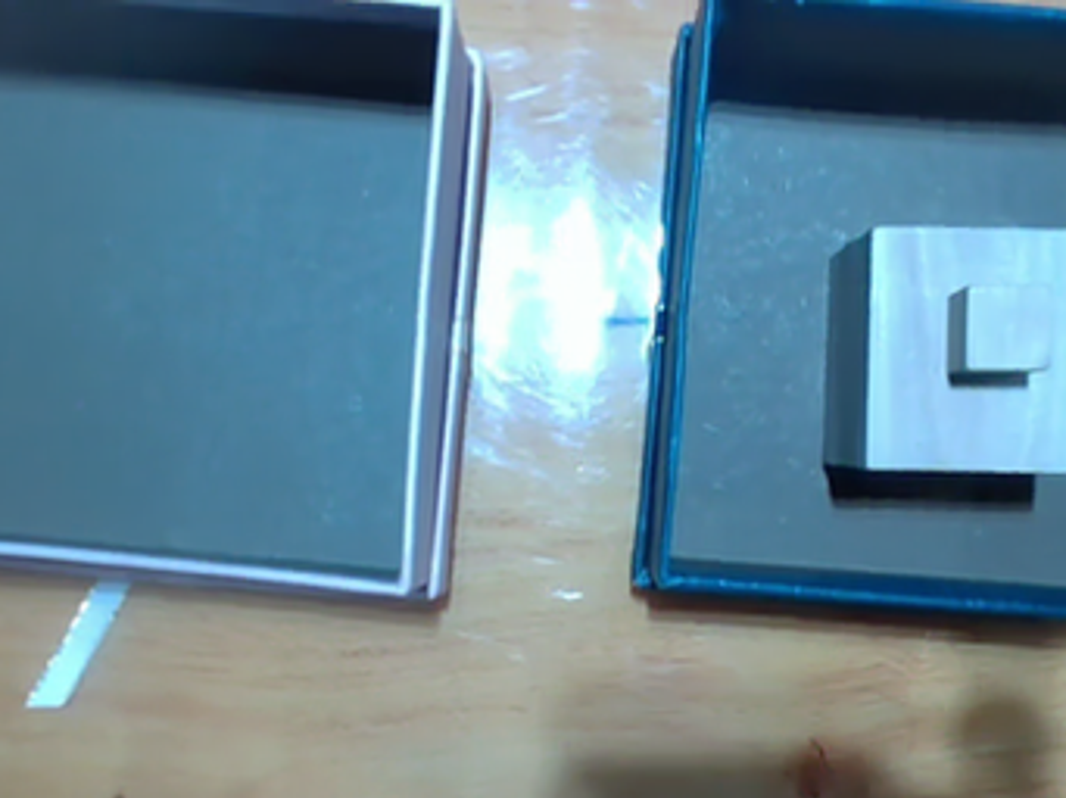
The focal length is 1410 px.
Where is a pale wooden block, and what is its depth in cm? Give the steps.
Pixel: (964, 307)
Endpoints: (964, 229), (964, 472)
Apparent size = 472 − 229 = 243 px
Real size ≈ 6.1 cm
Depth = focal length × real size ÷ apparent size = 1410 × 6.1 ÷ 243 = 35.4 cm
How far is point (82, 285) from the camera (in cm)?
41.9
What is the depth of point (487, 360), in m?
0.426
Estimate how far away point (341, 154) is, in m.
0.417
